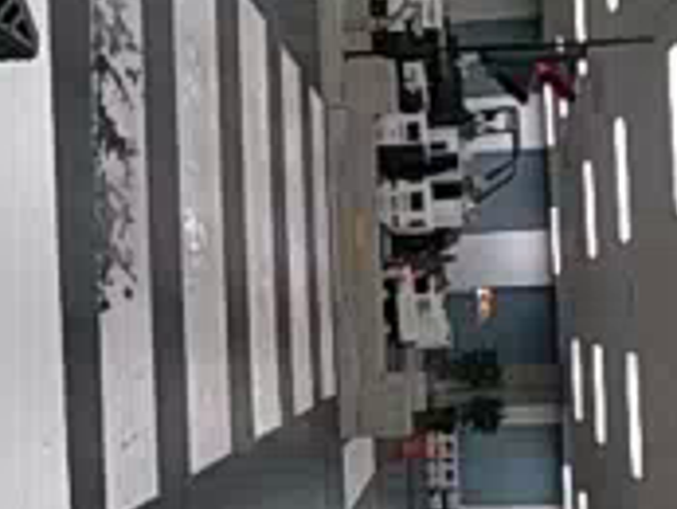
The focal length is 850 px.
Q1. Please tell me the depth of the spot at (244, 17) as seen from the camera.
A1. The depth is 4351 millimeters.

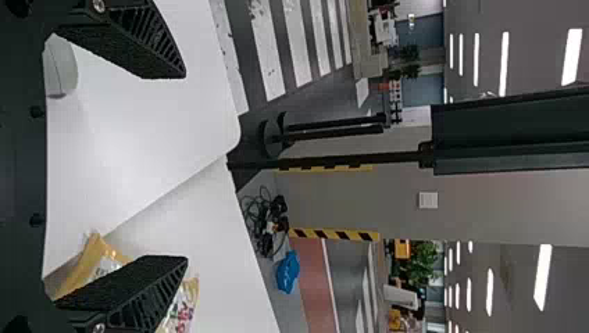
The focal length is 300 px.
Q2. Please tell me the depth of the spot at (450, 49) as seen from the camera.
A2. The depth is 11019 millimeters.

